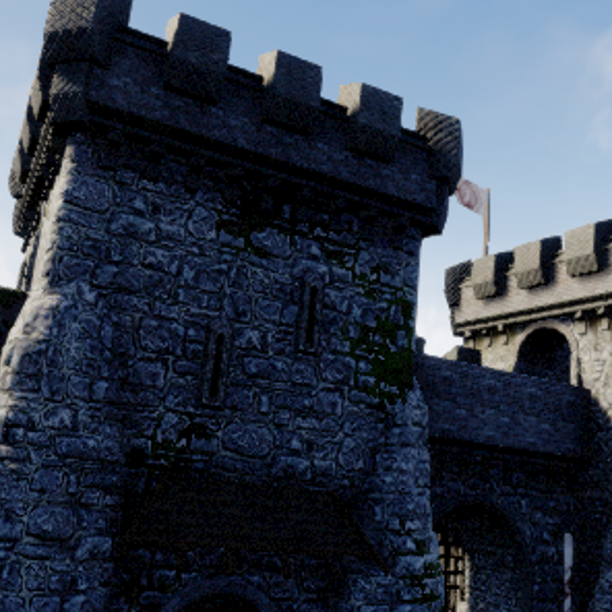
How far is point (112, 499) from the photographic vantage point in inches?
532

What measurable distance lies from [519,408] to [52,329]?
16474 millimetres

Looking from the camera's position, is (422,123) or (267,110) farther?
(422,123)

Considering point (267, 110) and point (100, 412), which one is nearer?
point (100, 412)

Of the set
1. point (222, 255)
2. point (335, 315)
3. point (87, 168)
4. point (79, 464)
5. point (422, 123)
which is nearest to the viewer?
point (79, 464)

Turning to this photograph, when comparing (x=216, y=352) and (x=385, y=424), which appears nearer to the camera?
(x=216, y=352)

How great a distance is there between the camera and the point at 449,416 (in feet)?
72.1

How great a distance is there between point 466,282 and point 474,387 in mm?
10227

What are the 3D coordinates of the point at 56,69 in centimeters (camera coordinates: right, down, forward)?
(-568, -540, 1463)

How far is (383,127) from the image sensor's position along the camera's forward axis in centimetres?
1766

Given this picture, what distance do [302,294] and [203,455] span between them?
469 centimetres

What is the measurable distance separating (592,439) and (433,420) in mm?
7104

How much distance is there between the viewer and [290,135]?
16837 mm

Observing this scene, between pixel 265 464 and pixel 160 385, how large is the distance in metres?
3.16

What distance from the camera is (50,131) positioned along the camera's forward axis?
15.2m

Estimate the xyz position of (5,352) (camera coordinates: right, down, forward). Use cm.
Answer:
(-637, 96, 1358)

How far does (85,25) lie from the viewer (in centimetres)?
1424

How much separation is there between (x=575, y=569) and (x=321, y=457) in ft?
43.4

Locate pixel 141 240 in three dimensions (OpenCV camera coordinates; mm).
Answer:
(-3816, -1526, 15010)

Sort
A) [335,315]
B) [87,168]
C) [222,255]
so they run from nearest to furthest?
[87,168] < [222,255] < [335,315]

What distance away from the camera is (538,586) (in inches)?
915

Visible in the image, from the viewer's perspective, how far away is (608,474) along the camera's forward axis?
24.0m

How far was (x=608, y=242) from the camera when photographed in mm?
25337
